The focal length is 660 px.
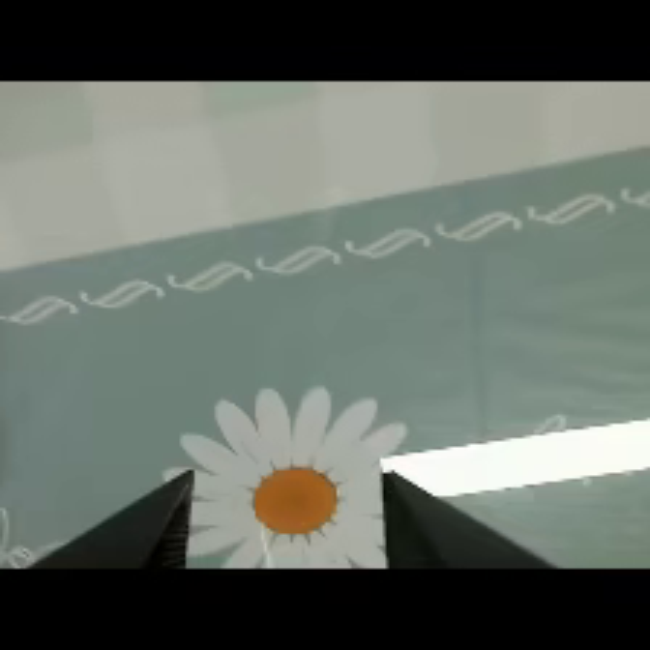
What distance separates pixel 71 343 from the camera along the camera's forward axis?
275 millimetres

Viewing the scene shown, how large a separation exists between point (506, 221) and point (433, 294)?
1.54 inches

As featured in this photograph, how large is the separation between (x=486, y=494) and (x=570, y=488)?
3.9 centimetres

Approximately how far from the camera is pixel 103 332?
0.274 meters

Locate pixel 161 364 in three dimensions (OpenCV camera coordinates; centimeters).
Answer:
(-5.1, 0.1, 28.0)

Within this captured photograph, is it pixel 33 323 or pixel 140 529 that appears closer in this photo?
pixel 140 529

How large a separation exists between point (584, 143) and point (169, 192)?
0.157 meters

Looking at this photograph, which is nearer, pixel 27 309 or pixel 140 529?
pixel 140 529

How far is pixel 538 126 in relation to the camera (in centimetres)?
24.8

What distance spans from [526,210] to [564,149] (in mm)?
25

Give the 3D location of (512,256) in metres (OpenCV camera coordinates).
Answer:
(0.092, -0.042, 0.266)

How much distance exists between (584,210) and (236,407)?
0.529 feet

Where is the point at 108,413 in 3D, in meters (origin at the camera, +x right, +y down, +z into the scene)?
(-0.075, 0.022, 0.288)

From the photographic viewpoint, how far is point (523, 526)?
1.049ft

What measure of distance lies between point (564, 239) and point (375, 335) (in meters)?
0.083

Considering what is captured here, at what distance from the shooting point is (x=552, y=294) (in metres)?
0.273

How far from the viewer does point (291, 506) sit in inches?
12.20

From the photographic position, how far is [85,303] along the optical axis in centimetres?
26.9

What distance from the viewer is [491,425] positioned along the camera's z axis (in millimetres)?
296

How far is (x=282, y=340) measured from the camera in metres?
0.277
